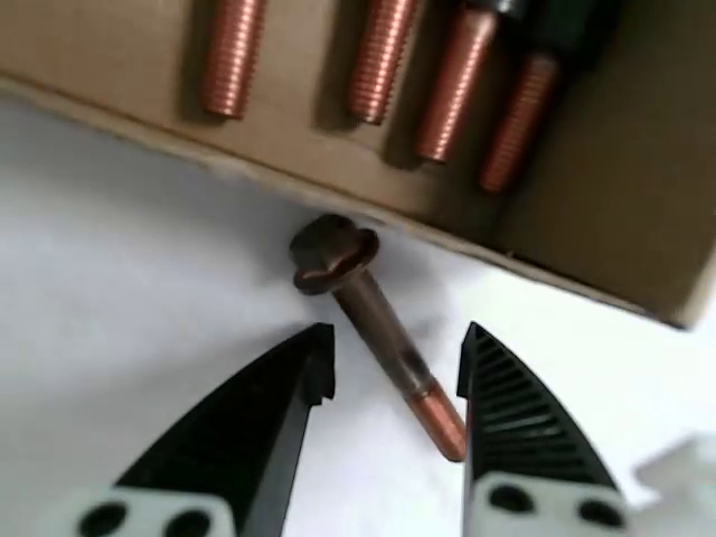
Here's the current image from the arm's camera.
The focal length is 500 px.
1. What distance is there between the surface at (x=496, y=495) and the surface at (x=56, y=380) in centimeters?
9.8
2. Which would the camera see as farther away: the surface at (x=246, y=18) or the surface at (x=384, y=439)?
surface at (x=384, y=439)
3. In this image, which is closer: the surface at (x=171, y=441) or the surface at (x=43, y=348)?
surface at (x=171, y=441)
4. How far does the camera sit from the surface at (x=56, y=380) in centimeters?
11.5
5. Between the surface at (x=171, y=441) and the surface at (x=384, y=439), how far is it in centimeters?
6.4
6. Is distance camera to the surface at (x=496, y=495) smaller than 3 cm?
No
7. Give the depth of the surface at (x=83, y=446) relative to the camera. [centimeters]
12.0
